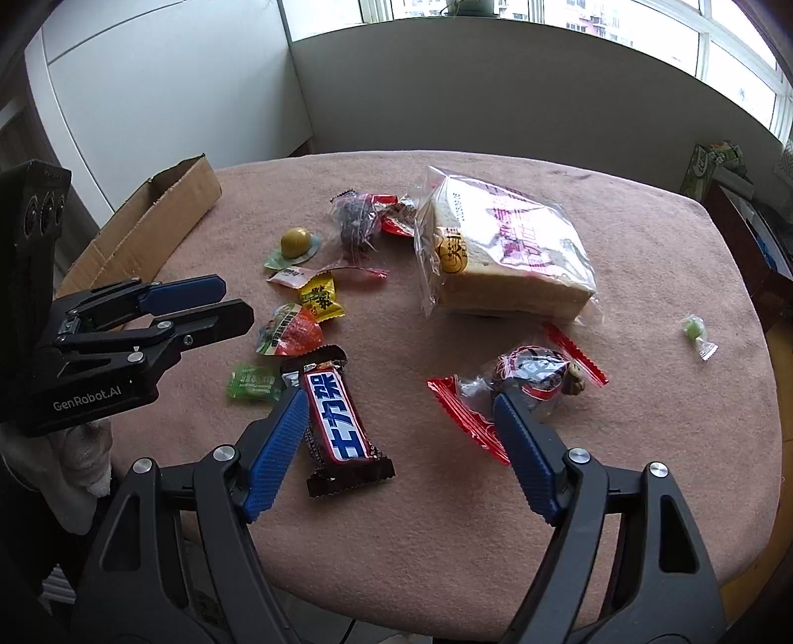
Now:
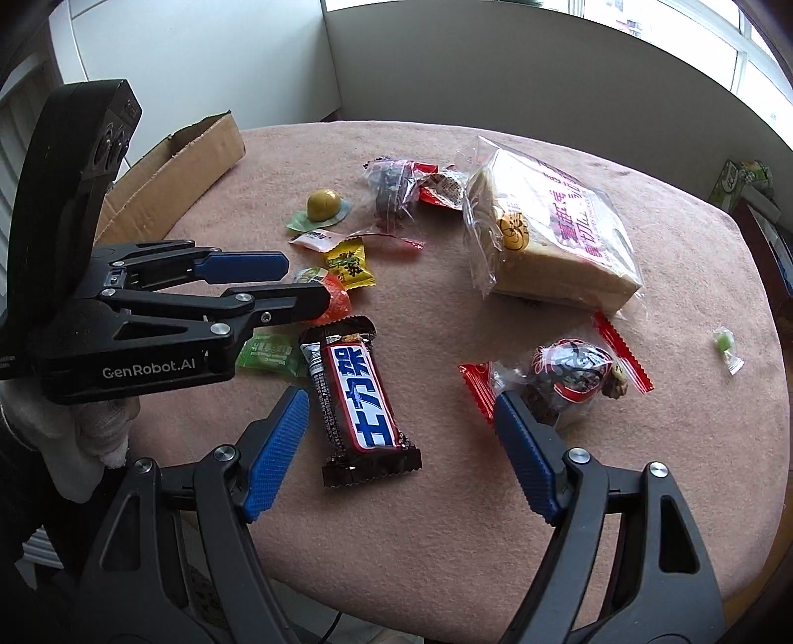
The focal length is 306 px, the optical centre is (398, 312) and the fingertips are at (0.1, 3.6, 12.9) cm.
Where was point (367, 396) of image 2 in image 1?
[340, 415]
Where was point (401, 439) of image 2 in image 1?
[373, 451]
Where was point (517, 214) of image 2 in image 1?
[455, 239]
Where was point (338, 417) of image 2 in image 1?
[316, 436]
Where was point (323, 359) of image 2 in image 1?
[301, 386]
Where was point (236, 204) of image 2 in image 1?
[217, 245]
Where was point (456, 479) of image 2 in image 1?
[427, 484]
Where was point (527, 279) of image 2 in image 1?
[471, 298]
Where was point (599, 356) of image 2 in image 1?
[557, 359]
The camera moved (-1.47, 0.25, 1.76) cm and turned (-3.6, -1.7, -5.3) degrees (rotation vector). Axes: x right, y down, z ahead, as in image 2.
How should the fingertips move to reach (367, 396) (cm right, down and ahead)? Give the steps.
Same point in image 1: (340, 415)
Lens distortion: too large to triangulate
Depth ~ 12.6 cm
Right of the camera = (x - centre x) * depth / focal length = (367 - 398) * 12.6 / 306 = -1.3 cm
Down from the camera = (y - centre y) * depth / focal length = (396 - 312) * 12.6 / 306 = 3.5 cm
From the fingertips = (right, down, depth) - fingertips = (-1.3, 3.5, 12.6) - (0.1, 3.6, 12.9) = (-1.4, -0.1, -0.3) cm
Between the fingers? yes
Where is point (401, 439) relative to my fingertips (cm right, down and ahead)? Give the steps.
Same point in image 1: (373, 451)
Lens distortion: too large to triangulate
Depth ~ 11.9 cm
Right of the camera ~ 0.1 cm
Down from the camera ~ 5.2 cm
From the fingertips = (right, down, depth) - fingertips = (0.1, 5.2, 11.9) - (0.1, 3.6, 12.9) = (0.0, 1.6, -1.0) cm
Between the fingers? maybe
